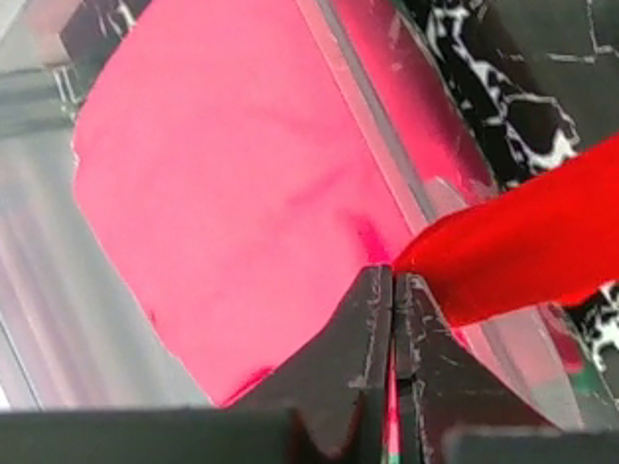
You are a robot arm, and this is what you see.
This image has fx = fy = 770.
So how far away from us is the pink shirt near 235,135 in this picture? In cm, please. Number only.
31.8
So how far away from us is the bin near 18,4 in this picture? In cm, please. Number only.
33.9
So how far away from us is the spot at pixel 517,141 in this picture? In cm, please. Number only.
28.6
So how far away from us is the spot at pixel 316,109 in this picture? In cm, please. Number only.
28.4
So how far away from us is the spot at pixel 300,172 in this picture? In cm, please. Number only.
29.7
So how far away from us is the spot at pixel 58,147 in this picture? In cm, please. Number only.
48.7
